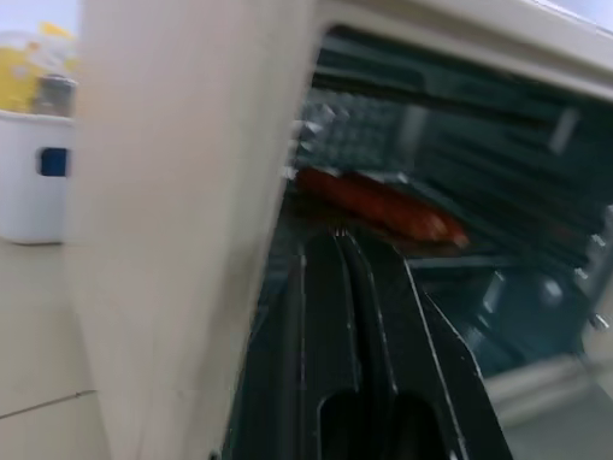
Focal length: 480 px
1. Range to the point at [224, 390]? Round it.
12 cm
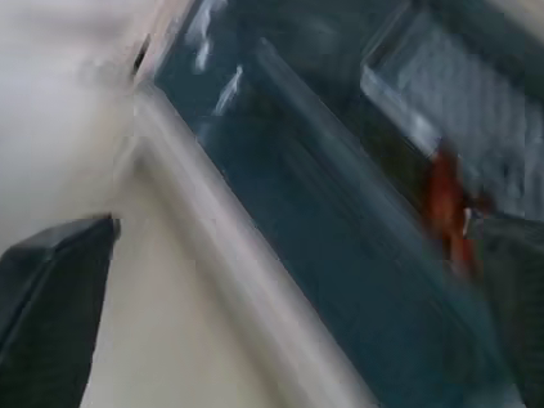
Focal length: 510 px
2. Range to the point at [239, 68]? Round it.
28 cm
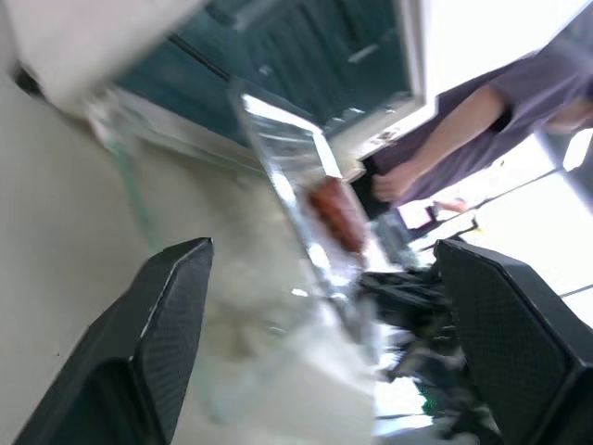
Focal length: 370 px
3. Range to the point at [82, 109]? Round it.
18 cm
